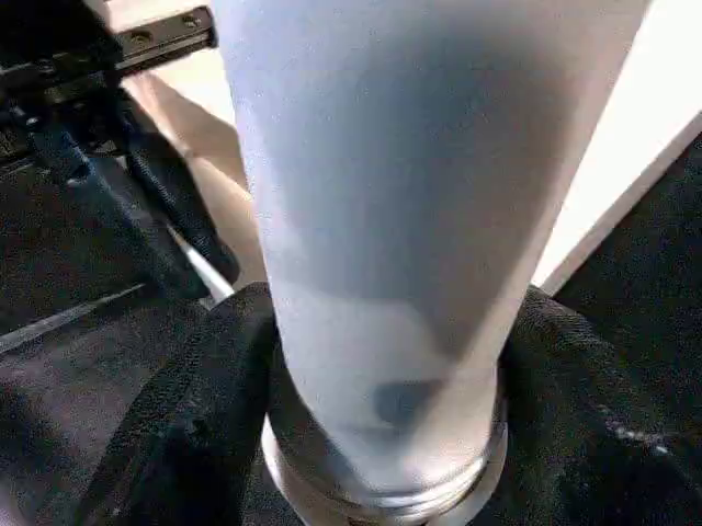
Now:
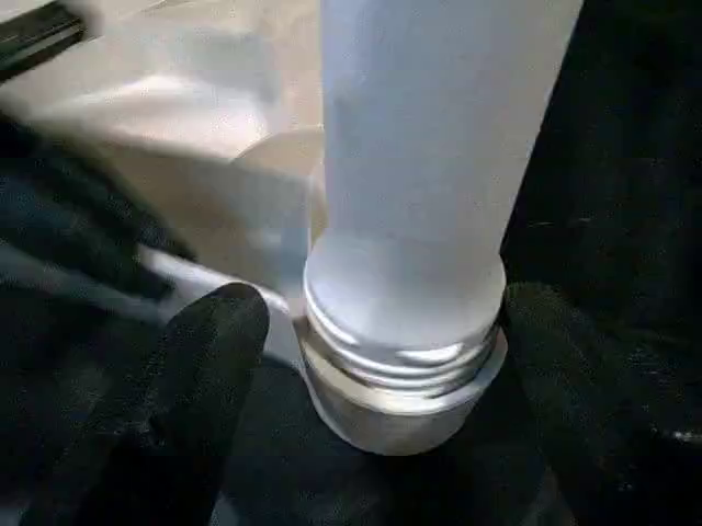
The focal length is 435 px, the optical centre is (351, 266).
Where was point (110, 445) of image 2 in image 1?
on the gripper
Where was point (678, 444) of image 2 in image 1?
on the gripper
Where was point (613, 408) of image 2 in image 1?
on the gripper
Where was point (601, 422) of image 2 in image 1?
on the gripper
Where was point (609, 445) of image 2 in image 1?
on the gripper
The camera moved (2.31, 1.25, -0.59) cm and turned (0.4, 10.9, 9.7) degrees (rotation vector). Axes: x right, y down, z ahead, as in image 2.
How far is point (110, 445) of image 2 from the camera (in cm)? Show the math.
Same point in image 1: it moves with the camera, so can't triangulate
Estimated depth ~ 5.5 cm
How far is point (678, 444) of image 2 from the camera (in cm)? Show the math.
Same point in image 1: it moves with the camera, so can't triangulate
Estimated depth ~ 5.3 cm
